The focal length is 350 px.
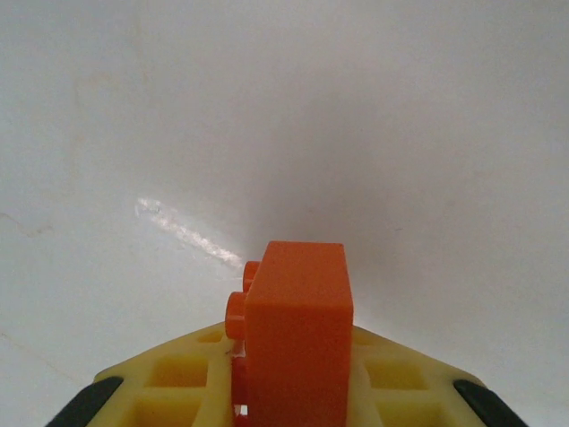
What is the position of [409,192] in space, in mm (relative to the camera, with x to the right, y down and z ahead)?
(40, -7, 112)

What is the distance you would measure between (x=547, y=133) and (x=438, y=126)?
0.032 m

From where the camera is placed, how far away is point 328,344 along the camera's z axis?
0.198ft

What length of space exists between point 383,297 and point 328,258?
0.051m

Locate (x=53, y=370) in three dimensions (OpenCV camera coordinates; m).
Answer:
(-0.096, 0.065, 0.144)

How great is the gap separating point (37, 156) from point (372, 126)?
11.6 cm

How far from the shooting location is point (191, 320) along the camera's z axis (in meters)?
0.131

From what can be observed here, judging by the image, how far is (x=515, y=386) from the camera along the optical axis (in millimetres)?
123

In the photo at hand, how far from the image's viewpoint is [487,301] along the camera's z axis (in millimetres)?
117

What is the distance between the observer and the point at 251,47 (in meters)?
0.108

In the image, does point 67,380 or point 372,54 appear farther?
point 67,380

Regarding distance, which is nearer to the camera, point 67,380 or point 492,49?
point 492,49

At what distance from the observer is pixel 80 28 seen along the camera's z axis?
112 millimetres

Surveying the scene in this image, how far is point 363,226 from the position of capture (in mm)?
116

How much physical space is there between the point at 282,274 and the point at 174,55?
0.269 ft

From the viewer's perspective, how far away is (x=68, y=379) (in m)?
0.144

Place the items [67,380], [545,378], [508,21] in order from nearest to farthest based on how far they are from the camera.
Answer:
[508,21] < [545,378] < [67,380]
